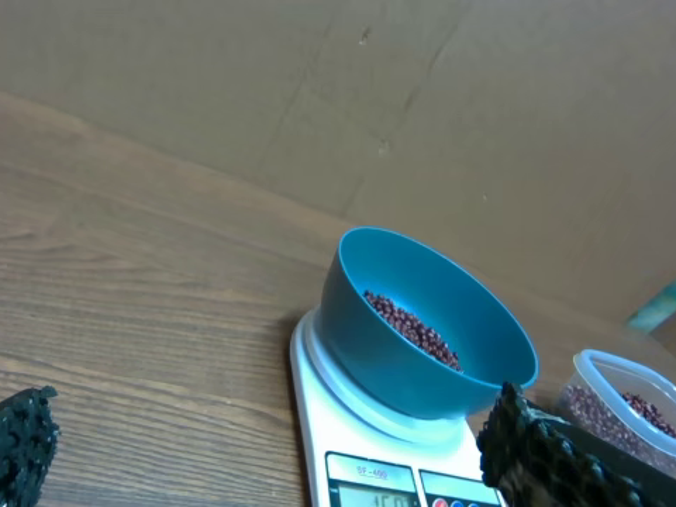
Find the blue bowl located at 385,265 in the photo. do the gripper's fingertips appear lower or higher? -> lower
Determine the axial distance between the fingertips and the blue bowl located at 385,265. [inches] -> 11.8 inches
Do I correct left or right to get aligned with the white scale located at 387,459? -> right
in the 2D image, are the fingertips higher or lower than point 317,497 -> higher
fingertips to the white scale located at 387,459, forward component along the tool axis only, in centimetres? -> 14.3 centimetres
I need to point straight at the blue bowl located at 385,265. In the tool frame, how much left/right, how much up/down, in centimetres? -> right by 9.6 centimetres and down by 12.0 centimetres
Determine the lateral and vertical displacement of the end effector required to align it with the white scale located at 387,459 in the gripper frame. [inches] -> right by 2.9 inches and down by 7.3 inches
